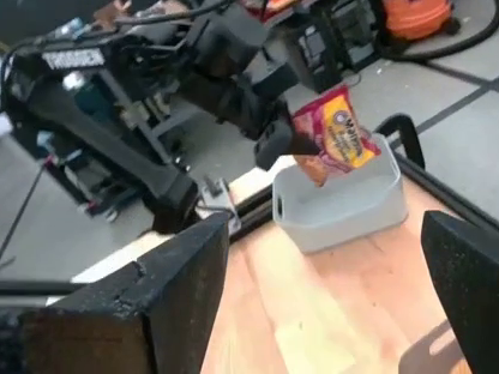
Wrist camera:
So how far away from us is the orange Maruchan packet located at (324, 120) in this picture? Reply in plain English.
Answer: About 20 in.
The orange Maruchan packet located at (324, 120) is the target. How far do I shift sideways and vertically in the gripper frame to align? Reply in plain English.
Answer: Shift 2 in right and 3 in down.
